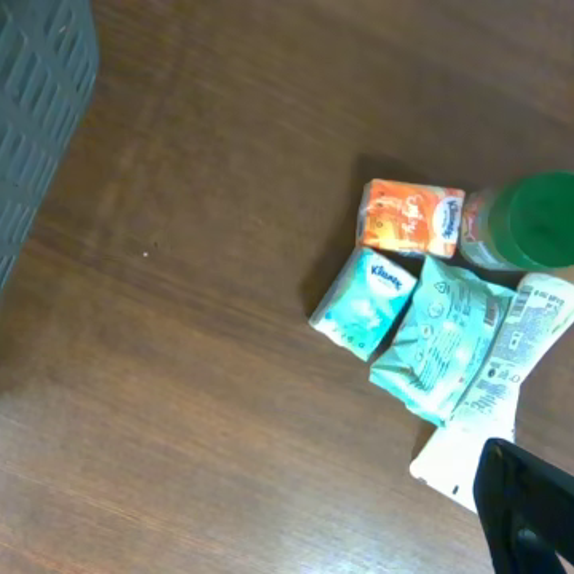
The crinkled packet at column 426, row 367 narrower than 10 cm?

Yes

For the crinkled packet to end up horizontally centred in the image, which way sideways does it need to move?

left

